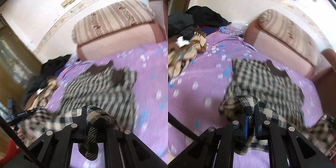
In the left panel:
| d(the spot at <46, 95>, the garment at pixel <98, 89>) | 472 millimetres |
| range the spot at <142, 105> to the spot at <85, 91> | 260 millimetres |
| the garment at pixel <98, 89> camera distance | 334 millimetres |
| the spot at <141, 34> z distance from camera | 375 millimetres |
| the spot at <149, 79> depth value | 240 millimetres |
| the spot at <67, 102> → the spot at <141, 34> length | 690 millimetres |
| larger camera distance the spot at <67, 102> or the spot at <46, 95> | The spot at <46, 95> |
